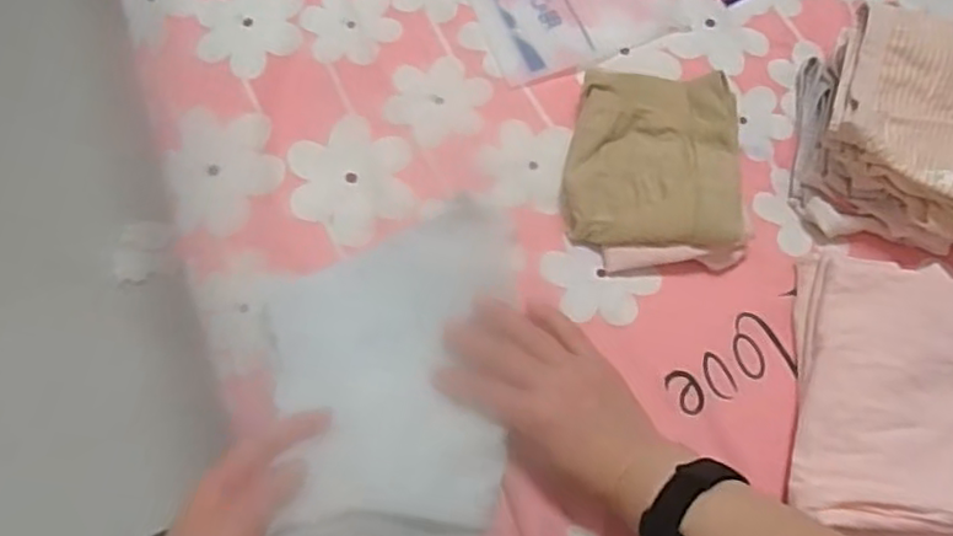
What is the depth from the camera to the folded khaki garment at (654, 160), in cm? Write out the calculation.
Edges: (562, 174), (741, 174)
Physical span across the line of sight ≈ 12.9 cm
Apparent span = 741 − 562 = 179 px
Focal length ≈ 770 px
Distance from the camera = focal length × physical span / apparent span = 770 × 12.9 / 179 = 55.5 cm
